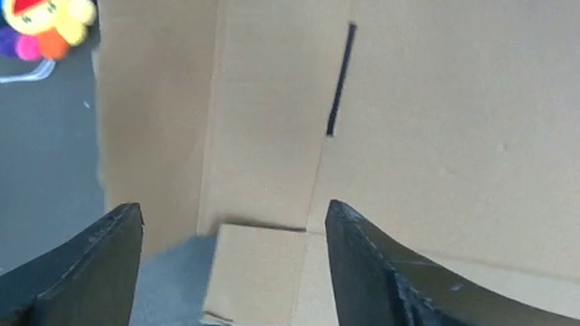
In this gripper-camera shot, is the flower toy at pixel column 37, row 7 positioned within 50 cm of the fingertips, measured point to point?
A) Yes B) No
A) Yes
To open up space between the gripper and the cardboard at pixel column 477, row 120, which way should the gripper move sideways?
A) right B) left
B) left
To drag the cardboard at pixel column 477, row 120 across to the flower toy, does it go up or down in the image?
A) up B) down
A) up
